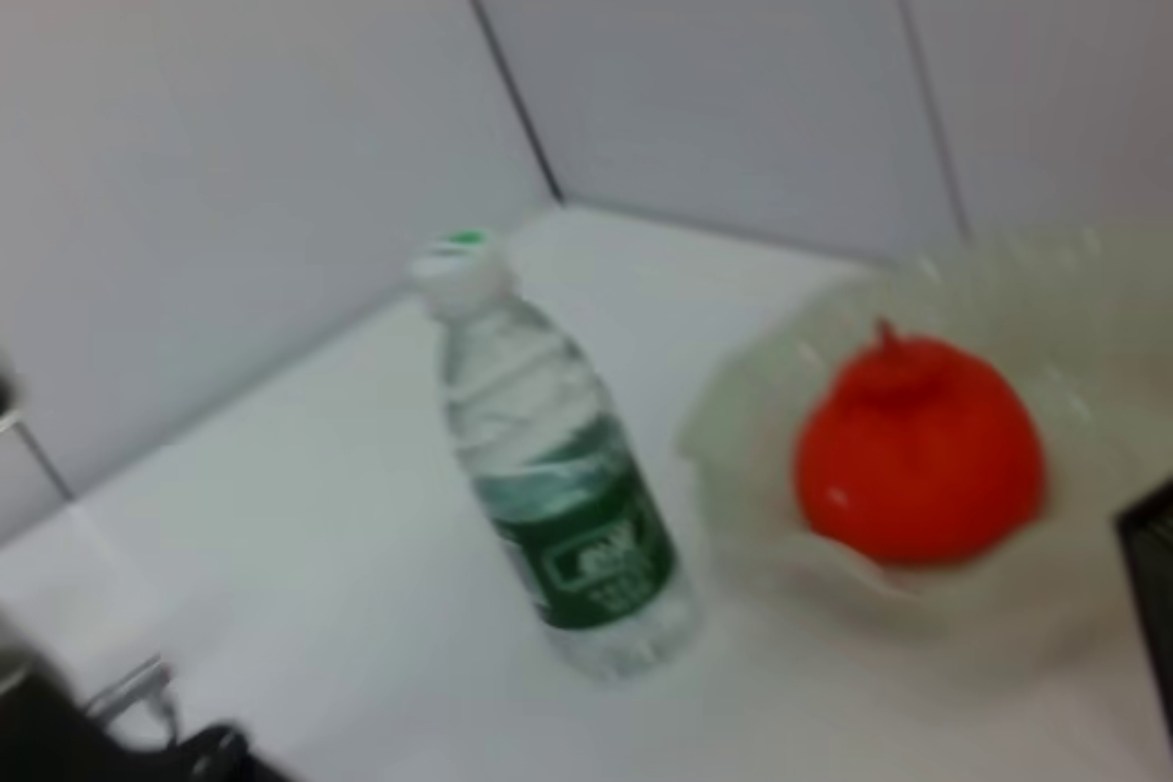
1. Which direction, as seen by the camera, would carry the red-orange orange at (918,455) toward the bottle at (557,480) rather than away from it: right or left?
left
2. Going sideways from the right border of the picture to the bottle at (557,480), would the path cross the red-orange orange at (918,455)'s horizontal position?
yes
